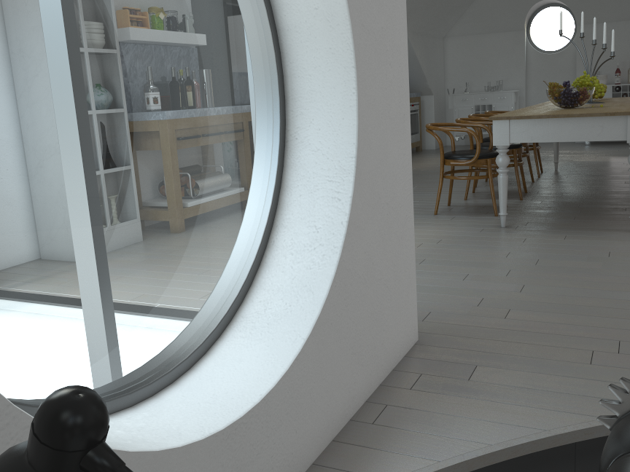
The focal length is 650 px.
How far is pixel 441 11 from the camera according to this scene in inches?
388

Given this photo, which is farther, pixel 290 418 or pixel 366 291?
pixel 366 291

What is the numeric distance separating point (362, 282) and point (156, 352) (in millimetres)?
33222

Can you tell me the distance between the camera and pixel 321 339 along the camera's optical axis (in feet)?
6.06

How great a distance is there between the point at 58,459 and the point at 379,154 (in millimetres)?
1746

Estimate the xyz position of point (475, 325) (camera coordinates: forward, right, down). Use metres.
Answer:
(2.77, 0.69, 0.39)

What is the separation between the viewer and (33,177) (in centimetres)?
1920

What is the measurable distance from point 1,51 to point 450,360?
19460mm

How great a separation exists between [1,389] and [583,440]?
18.0 metres

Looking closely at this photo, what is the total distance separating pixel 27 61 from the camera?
1864 cm

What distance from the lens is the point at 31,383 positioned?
57.0 ft

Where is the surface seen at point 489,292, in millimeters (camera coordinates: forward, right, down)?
(3202, 871, 281)

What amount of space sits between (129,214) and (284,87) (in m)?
44.5

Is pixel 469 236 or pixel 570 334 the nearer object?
pixel 570 334

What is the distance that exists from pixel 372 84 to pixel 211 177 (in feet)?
112

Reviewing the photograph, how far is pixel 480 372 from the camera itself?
2320 mm

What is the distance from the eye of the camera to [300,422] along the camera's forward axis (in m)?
1.75

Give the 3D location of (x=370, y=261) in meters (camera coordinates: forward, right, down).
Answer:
(2.16, 0.19, 0.09)

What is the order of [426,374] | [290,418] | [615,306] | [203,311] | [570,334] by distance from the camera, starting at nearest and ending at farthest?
[290,418] < [426,374] < [570,334] < [615,306] < [203,311]

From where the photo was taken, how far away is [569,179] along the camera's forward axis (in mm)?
6655

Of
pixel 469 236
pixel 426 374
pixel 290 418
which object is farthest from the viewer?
pixel 469 236

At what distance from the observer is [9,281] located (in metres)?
18.7
